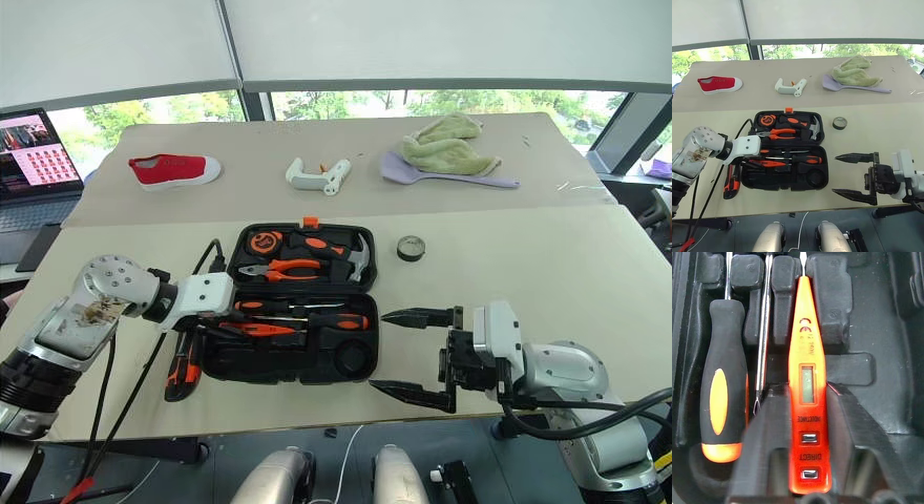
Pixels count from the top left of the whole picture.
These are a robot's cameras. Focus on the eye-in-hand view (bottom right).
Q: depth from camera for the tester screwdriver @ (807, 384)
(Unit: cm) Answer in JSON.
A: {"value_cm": 9.0}
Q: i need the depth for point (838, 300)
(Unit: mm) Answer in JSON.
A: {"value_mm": 103}
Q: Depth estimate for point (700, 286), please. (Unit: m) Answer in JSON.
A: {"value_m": 0.103}
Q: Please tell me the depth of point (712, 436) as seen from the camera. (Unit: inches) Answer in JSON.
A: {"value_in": 3.6}
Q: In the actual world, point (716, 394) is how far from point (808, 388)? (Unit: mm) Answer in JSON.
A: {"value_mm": 42}
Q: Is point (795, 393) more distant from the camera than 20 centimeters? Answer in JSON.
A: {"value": false}
